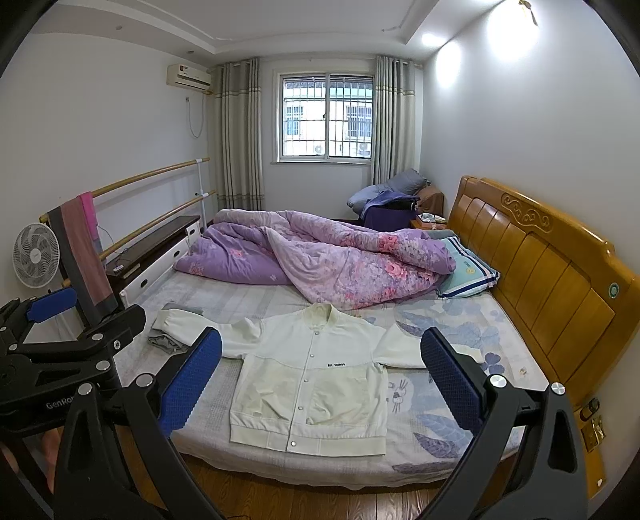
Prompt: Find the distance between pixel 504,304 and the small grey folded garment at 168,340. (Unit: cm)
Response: 163.8 centimeters.

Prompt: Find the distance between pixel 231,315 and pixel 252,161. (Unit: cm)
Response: 283.5 centimeters.

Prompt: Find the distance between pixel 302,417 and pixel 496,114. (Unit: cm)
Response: 211.1 centimeters.

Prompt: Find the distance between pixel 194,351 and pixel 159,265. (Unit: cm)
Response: 245.1 centimeters.

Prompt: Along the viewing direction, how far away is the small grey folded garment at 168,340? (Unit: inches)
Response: 32.8 inches.

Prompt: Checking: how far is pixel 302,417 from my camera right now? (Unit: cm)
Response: 64.7 centimeters.

